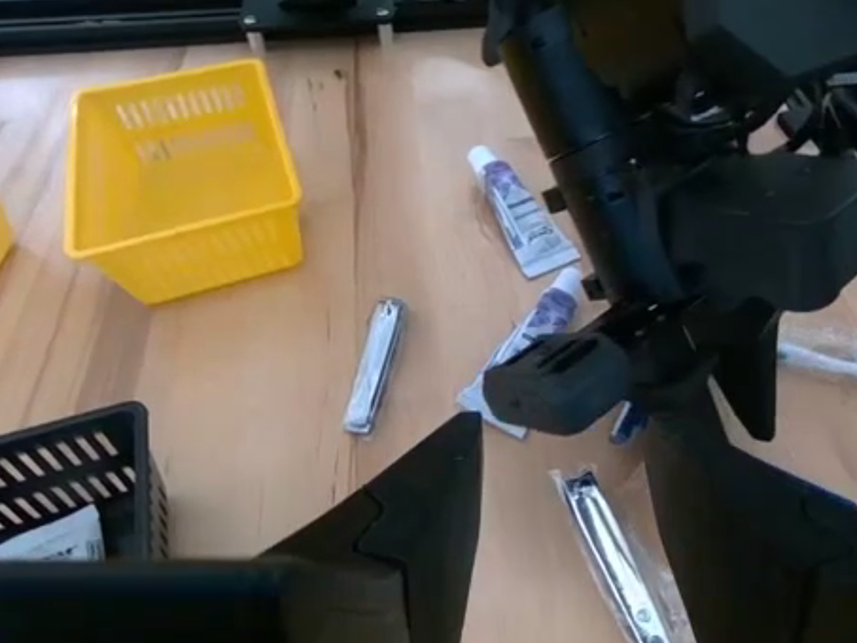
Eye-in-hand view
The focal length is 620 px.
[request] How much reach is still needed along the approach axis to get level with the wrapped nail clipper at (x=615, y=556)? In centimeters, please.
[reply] 11.3 cm
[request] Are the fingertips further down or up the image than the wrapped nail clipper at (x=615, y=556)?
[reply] up
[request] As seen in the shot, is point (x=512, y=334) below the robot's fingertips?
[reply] no
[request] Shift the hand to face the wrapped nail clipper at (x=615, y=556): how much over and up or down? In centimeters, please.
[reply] 3.3 cm right and 11.8 cm down
